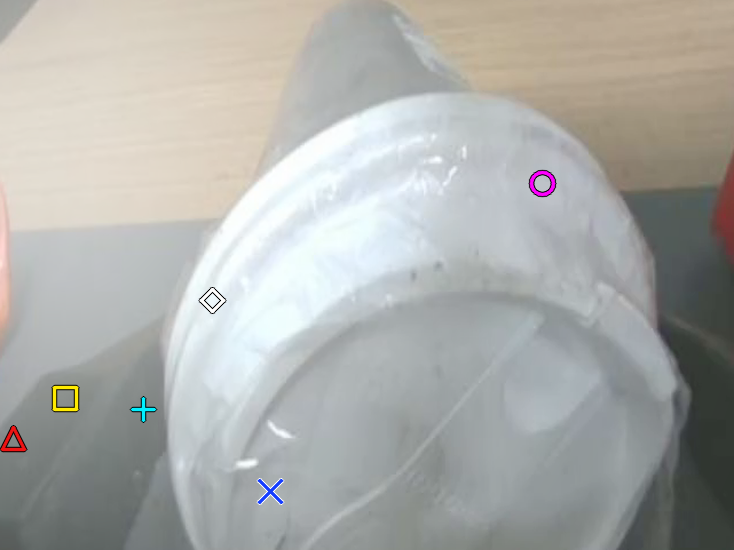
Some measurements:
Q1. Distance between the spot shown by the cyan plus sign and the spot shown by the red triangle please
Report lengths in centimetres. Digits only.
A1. 2.2

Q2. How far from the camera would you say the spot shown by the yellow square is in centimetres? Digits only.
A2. 8.6

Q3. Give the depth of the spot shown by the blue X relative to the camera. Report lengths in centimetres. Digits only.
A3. 8.2

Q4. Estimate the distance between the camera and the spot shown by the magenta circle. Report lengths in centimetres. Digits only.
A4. 7.9

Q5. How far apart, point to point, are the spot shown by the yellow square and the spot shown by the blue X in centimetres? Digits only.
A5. 3.4

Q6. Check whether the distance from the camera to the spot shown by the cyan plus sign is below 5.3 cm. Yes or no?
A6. No.

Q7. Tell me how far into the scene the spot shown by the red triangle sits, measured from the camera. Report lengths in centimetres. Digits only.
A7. 7.8

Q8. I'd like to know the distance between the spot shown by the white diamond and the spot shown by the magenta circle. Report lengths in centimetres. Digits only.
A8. 4.9

